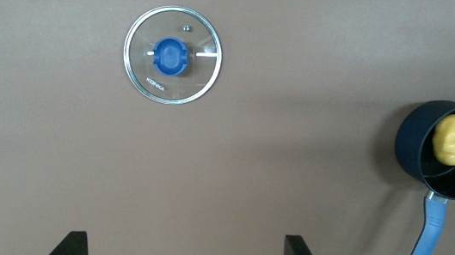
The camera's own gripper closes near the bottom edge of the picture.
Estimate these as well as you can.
(1) The lid at (173, 51), relative to the gripper: left side or right side?
Solution: left
(2) Going by the picture from the wrist, should the gripper shift up or shift down to point at the lid at (173, 51)?
Solution: up
(3) fingertips to the lid at (173, 51), forward component along the gripper's pointing direction only? Report lengths in centimetres.
Solution: 38.8
